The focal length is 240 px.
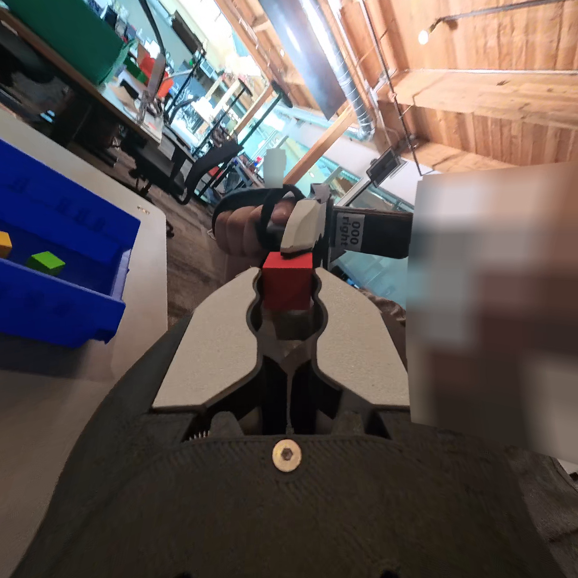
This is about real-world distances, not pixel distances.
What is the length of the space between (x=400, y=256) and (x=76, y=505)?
0.253 meters

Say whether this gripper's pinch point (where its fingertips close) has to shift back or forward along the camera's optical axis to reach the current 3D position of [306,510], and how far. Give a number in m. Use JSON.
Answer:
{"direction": "back", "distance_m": 0.101}

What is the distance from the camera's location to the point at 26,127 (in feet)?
1.757

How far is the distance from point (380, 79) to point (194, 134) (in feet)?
11.263

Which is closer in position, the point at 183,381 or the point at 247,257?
the point at 183,381

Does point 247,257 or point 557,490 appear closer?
point 247,257

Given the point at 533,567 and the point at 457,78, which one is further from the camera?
the point at 457,78

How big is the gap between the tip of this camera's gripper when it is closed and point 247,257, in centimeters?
9.5

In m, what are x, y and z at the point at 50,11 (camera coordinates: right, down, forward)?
(-1.121, -1.302, 1.138)

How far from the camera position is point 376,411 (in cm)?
6.2

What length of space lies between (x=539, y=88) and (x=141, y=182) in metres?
3.889

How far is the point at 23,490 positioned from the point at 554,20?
12.064 ft

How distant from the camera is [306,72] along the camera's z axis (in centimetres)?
362.4

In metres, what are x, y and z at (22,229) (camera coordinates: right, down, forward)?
(-0.386, -0.086, 0.350)

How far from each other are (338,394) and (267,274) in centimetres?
7.2

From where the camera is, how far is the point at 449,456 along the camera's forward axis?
0.173 ft

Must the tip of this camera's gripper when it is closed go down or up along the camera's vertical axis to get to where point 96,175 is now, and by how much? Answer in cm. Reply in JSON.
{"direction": "up", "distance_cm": 27.9}

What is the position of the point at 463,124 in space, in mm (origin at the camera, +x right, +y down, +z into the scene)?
(2330, -2197, 3238)

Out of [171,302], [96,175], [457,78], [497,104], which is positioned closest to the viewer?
[96,175]

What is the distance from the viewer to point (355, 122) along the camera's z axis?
13.689 ft

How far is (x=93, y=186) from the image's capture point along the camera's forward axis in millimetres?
570

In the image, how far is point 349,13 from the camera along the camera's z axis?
311.6cm

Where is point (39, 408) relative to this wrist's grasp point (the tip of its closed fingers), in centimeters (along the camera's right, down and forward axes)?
(-24.1, 12.5, 9.2)

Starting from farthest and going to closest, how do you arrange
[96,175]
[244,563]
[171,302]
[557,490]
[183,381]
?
[171,302], [96,175], [557,490], [183,381], [244,563]

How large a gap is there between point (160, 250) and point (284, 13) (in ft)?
13.946

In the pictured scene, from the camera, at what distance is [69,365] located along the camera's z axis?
279mm

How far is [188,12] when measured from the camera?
4.330 meters
